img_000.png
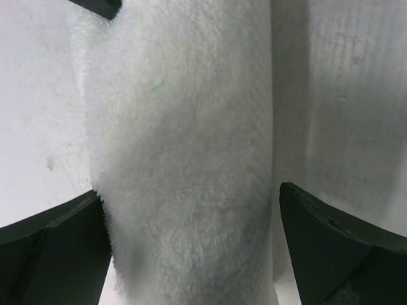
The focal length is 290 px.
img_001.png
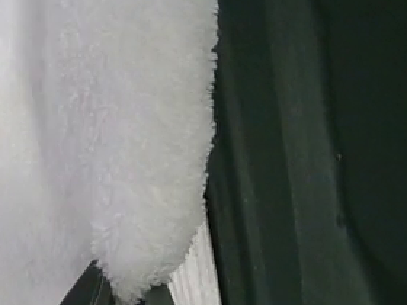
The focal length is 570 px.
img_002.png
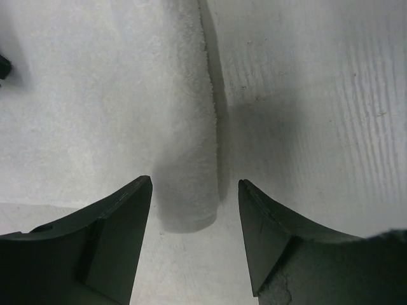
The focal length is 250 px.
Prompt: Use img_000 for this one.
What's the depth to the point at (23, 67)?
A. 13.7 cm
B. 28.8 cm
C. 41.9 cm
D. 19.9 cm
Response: B

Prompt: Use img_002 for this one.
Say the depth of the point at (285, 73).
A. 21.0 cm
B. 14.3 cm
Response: B

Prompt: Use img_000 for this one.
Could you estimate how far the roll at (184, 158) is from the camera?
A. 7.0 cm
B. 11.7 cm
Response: B

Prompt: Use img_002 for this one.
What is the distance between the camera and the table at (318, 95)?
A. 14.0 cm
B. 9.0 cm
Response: A

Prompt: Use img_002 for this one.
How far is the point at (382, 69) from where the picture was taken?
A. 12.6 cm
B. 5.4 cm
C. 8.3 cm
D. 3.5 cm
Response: A

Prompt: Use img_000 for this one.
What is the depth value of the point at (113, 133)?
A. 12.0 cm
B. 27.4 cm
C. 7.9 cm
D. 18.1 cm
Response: A

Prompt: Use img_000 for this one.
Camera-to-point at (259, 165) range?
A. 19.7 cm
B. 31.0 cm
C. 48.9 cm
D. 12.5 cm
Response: D

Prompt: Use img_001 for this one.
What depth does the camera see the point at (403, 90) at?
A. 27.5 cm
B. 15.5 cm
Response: A

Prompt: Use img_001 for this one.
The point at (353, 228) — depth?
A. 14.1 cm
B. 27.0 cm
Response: B

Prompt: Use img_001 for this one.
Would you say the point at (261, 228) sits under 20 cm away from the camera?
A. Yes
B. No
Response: B

